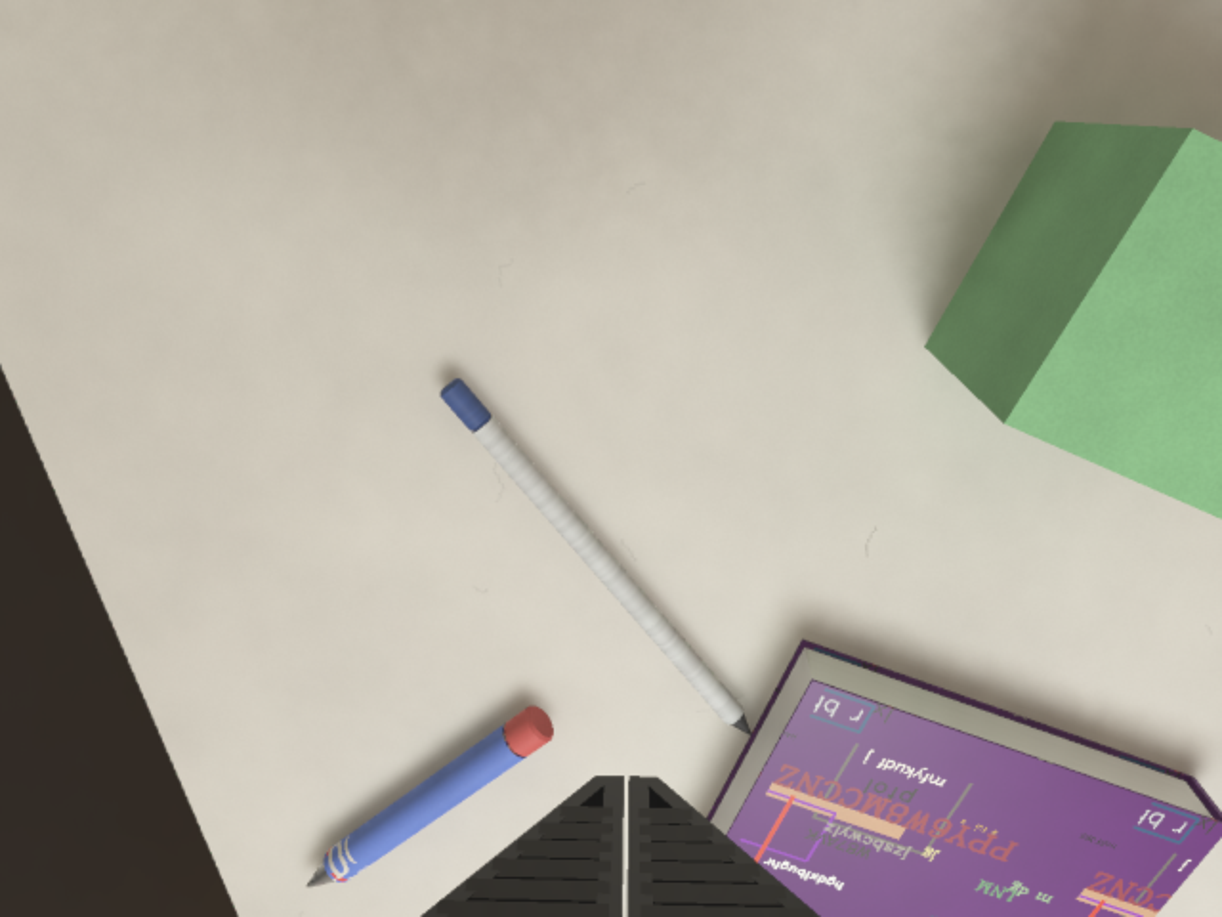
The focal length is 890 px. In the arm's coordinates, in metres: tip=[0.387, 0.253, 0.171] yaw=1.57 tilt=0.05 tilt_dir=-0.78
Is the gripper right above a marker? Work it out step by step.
Marker: pixel (436, 795)
Where the gripper would land: (646, 467)
Offset right in the picture ~ -0.063 m
Offset up in the picture ~ -0.108 m
Picture right, in the arm's axes = (cos(yaw), sin(yaw)) = (cos(1.57), sin(1.57)) = (0.001, 1.000)
Picture up, in the arm's axes = (-sin(yaw), cos(yaw)) = (-1.000, 0.001)
Move = offset right * picture right + offset up * picture up = -0.063 * (0.001, 1.000) + (-0.108) * (-1.000, 0.001) = (0.108, -0.063) m
Goal = tip + move = (0.387, 0.253) + (0.108, -0.063) = (0.495, 0.190) m
Length of the move = sqrt(0.108**2 + (-0.063)**2) = 0.125 m
Lined up (within 0.02 m)? 0.125 >= 0.02, so no
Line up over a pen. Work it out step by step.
Pen: pixel (592, 551)
Where the gripper would land: (646, 467)
Offset right in the picture ~ -0.014 m
Offset up in the picture ~ -0.023 m
Picture right, in the arm's axes = (cos(yaw), sin(yaw)) = (cos(1.57), sin(1.57)) = (0.001, 1.000)
Picture up, in the arm's axes = (-sin(yaw), cos(yaw)) = (-1.000, 0.001)
Move = offset right * picture right + offset up * picture up = -0.014 * (0.001, 1.000) + (-0.023) * (-1.000, 0.001) = (0.023, -0.014) m
Goal = tip + move = (0.387, 0.253) + (0.023, -0.014) = (0.410, 0.239) m
Length of the move = sqrt(0.023**2 + (-0.014)**2) = 0.027 m
Lined up already (within 0.02 m)? 0.027 >= 0.02, so no
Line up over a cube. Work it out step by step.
Cube: pixel (1104, 306)
Where the gripper would land: (646, 467)
Offset right in the picture ~ 0.085 m
Offset up in the picture ~ 0.058 m
Picture right, in the arm's axes = (cos(yaw), sin(yaw)) = (cos(1.57), sin(1.57)) = (0.001, 1.000)
Picture up, in the arm's axes = (-sin(yaw), cos(yaw)) = (-1.000, 0.001)
Move = offset right * picture right + offset up * picture up = 0.085 * (0.001, 1.000) + 0.058 * (-1.000, 0.001) = (-0.058, 0.085) m
Goal = tip + move = (0.387, 0.253) + (-0.058, 0.085) = (0.329, 0.338) m
Length of the move = sqrt((-0.058)**2 + 0.085**2) = 0.103 m
Lined up already (within 0.02 m)? 0.103 >= 0.02, so no
